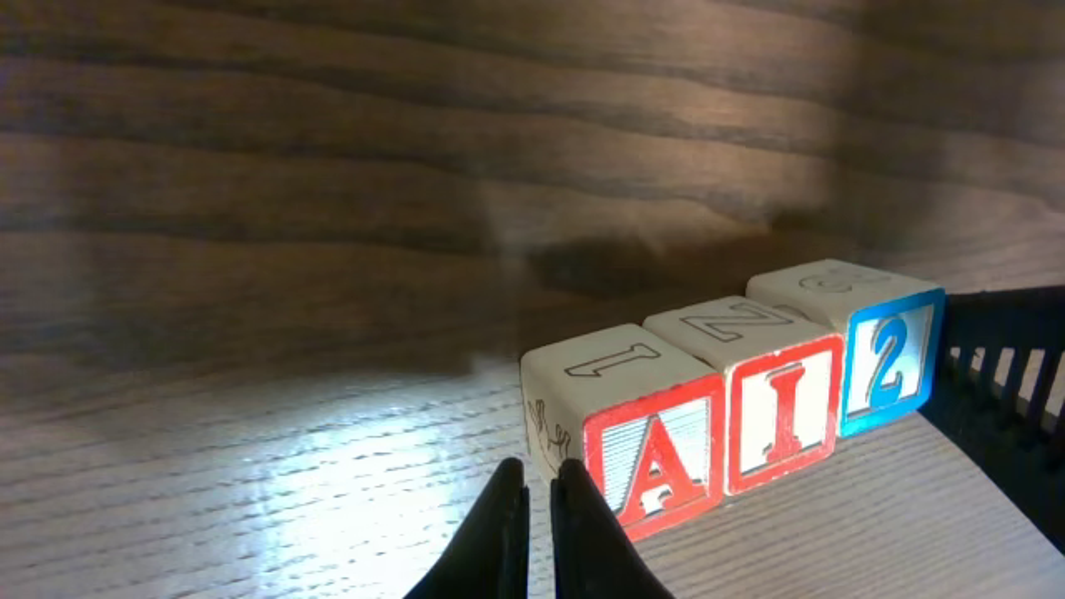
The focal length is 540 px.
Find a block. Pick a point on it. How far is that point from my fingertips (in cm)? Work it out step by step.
Where the fingertips would meet: at (531, 491), depth ≈ 9.5 cm
Block: at (874, 305), depth ≈ 11.1 cm
Forward = object depth - fingertip depth = 11.1 - 9.5 = 1.6 cm
Right of the fingertips ≈ 7.1 cm
Down from the fingertips ≈ -3.3 cm
Distance = √(forward² + right² + down²) = √(1.6² + 7.1² + (-3.3)²) = 8.0 cm
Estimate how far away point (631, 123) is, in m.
0.11
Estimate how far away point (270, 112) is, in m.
0.09
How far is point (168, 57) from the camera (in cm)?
8.0
